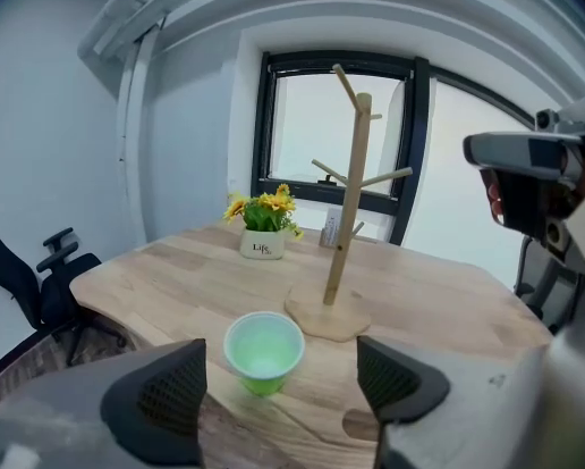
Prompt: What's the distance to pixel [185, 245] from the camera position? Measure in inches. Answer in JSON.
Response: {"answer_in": 19}

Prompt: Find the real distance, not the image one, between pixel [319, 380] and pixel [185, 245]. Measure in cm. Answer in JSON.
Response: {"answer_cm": 52}

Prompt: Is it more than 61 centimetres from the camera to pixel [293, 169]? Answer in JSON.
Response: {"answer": true}

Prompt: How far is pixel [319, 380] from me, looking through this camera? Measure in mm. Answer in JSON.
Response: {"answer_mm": 164}

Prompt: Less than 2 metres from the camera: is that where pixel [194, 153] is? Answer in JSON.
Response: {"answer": true}

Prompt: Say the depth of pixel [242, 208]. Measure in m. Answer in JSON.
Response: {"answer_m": 0.44}

